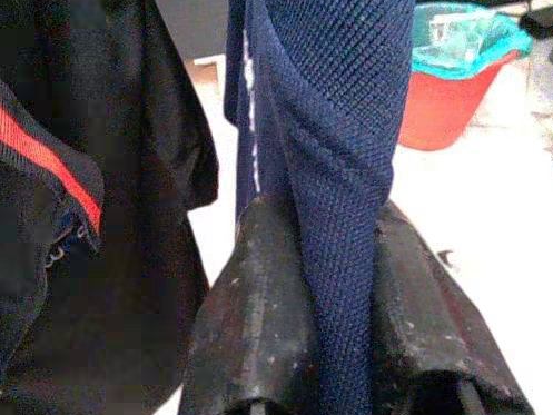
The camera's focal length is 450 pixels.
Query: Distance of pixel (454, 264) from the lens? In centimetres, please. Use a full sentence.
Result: From the lens, pixel (454, 264) is about 94.9 centimetres away.
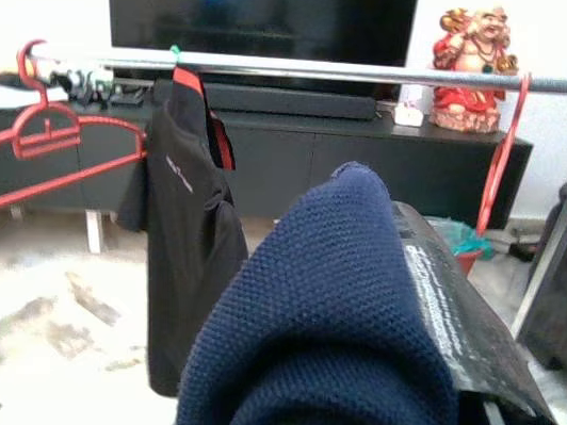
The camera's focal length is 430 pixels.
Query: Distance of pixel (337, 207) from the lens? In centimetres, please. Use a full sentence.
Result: From the lens, pixel (337, 207) is about 6.4 centimetres away.
